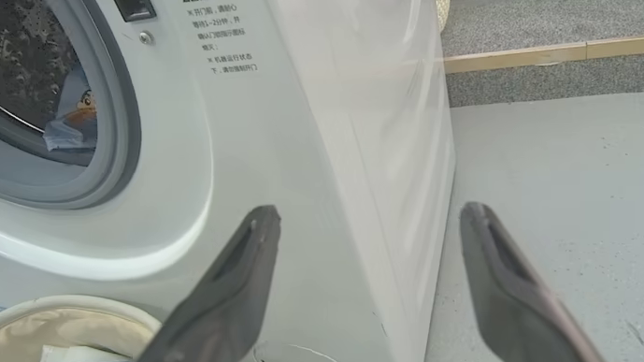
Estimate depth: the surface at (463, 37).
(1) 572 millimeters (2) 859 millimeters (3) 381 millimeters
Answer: 2
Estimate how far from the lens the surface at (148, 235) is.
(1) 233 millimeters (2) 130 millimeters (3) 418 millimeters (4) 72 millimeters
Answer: 3
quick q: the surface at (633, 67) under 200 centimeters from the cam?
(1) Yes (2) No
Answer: 1
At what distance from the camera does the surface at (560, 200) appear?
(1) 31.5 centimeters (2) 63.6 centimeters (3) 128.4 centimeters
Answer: 2
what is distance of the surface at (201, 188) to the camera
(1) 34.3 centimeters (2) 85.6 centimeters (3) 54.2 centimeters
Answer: 1
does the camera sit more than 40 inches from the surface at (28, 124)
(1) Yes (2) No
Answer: 2
